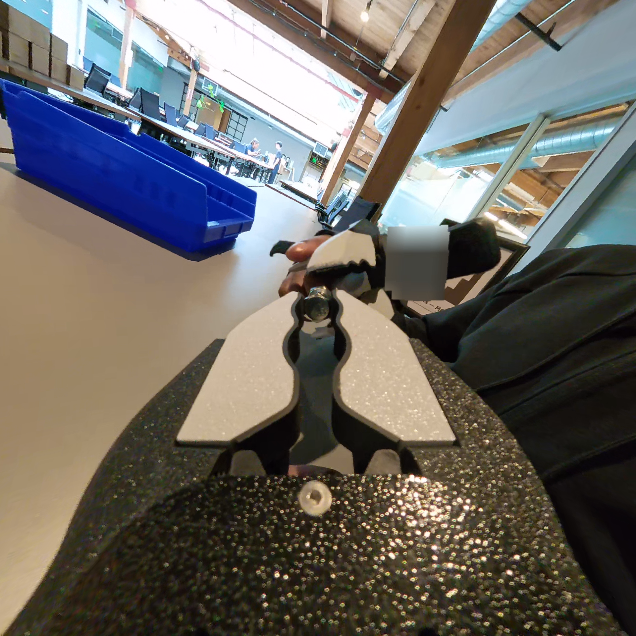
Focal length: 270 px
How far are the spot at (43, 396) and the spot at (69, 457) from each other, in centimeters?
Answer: 4.4
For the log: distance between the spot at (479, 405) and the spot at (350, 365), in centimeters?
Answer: 3.7
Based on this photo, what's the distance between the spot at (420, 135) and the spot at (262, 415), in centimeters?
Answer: 188.1
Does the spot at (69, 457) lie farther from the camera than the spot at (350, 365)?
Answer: Yes
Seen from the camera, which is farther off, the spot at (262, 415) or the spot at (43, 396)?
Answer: spot at (43, 396)
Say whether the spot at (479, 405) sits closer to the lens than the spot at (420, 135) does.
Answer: Yes
